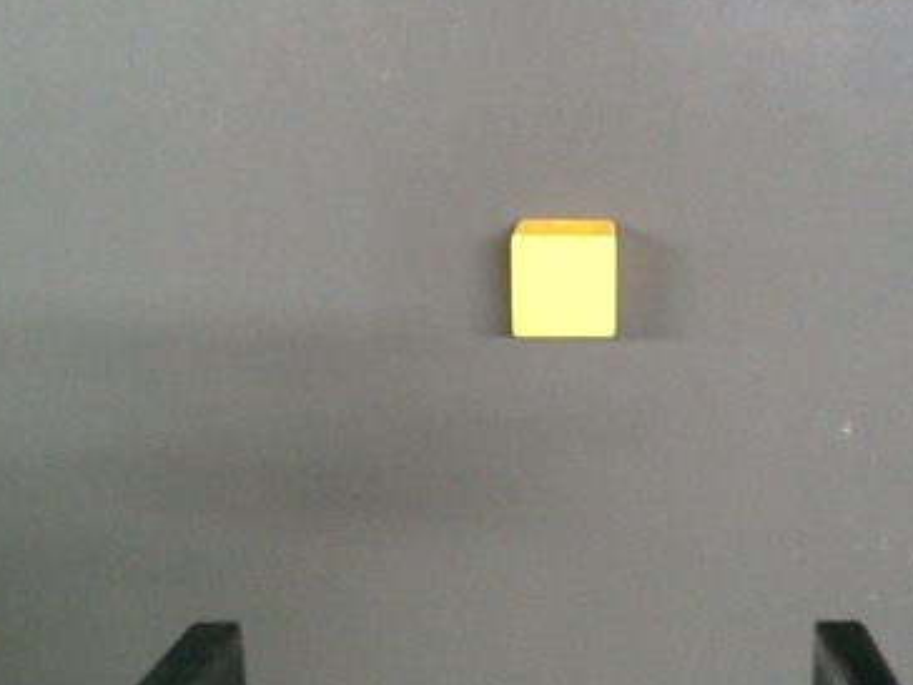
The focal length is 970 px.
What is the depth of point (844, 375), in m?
0.527
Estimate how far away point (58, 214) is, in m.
0.510
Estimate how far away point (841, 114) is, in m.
0.495
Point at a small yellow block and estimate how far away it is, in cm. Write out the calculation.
Position in the image: (563, 259)
Opposite edges: (563, 222), (563, 337)
Apparent size = 337 − 222 = 115 px
Real size ≈ 5.7 cm
Distance from the camera = focal length × real size ÷ apparent size = 970 × 5.7 ÷ 115 = 48.1 cm
